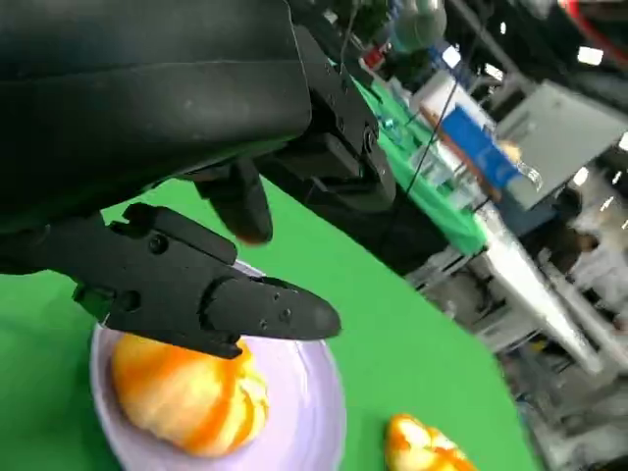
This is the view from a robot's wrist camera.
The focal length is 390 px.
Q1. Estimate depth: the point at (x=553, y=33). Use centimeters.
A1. about 486.0 cm

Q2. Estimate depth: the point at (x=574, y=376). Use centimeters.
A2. about 292.5 cm

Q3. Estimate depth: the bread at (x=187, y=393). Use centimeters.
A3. about 20.9 cm

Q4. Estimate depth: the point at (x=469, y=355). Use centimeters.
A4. about 61.3 cm

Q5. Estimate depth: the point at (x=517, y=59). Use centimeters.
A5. about 506.3 cm

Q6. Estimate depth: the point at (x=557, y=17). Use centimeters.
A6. about 475.6 cm

